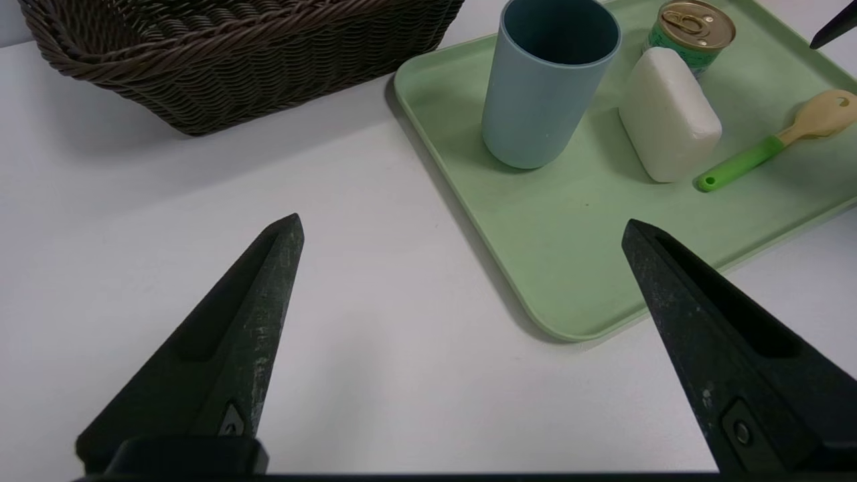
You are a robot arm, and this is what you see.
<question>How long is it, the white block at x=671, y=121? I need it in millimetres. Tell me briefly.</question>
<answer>I'd say 86 millimeters.</answer>
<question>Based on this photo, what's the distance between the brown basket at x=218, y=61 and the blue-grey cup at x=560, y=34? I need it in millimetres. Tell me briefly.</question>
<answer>My estimate is 218 millimeters.</answer>
